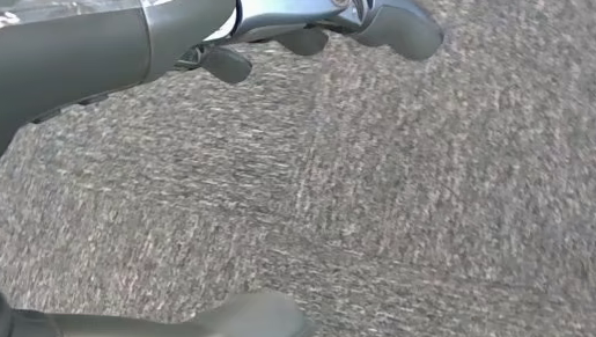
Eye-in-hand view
Along the camera's viewing axis, the spot at pixel [39, 226] is 0.716 metres out.
The 3D distance between the spot at pixel [139, 177] and the spot at pixel [124, 140] comes to 0.064 metres.
In this image, the depth of the spot at pixel [139, 177] is roughly 0.686 metres.
The z-distance from the camera to the spot at pixel [197, 117] is 0.682 metres.
